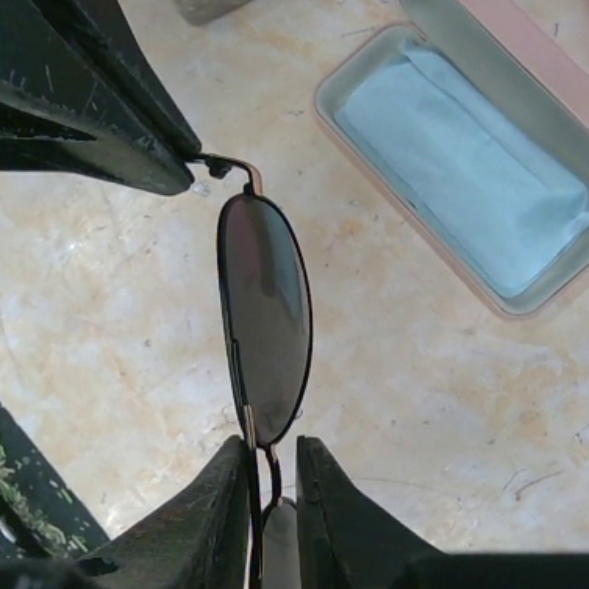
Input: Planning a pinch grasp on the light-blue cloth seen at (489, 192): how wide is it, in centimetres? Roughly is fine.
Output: It measures about 6 cm.
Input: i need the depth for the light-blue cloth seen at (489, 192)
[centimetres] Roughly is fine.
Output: I'd estimate 31 cm.
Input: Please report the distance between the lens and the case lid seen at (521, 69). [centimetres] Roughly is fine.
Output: I'd say 25 cm.
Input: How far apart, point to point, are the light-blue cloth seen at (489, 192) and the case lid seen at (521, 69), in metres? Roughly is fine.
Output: Just about 0.07 m.
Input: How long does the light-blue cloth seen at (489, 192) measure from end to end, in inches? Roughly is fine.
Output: close to 5 in
